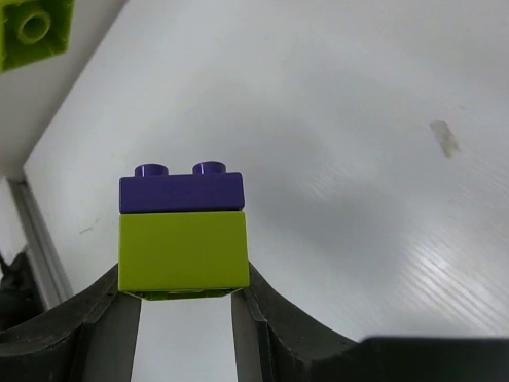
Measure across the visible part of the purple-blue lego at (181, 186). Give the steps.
Real size ≈ 3.1 cm
Edges: (120, 188), (242, 185)
Size in pixels = √((242 − 120)² + (188 − 185)²) = 122 px
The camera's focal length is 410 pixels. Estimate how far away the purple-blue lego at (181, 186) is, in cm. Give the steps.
Depth = focal length × real size / size in pixels = 410 × 3.1 / 122 = 10.4 cm
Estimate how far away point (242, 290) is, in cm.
10.6
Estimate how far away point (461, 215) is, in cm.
26.8
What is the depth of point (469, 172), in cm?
27.3
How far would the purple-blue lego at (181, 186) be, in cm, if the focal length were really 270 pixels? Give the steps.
Depth = focal length × real size / size in pixels = 270 × 3.1 / 122 = 6.9 cm
